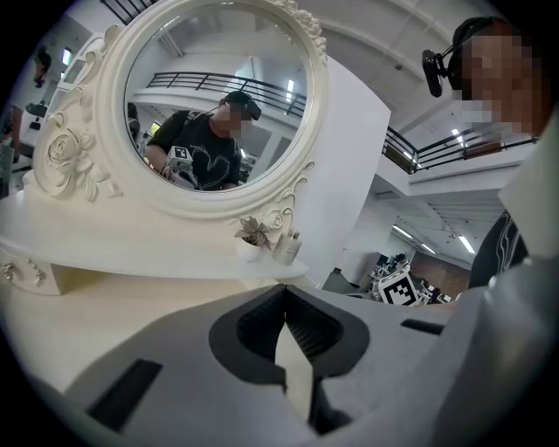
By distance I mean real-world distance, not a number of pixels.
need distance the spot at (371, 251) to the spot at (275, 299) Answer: about 430 cm
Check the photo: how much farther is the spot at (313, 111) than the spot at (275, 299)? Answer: about 25 cm
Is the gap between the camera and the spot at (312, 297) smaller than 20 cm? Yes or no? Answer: yes
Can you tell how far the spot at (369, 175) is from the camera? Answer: about 68 cm
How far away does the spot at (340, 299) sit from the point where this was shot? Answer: about 7 cm
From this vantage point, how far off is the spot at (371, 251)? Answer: about 337 cm
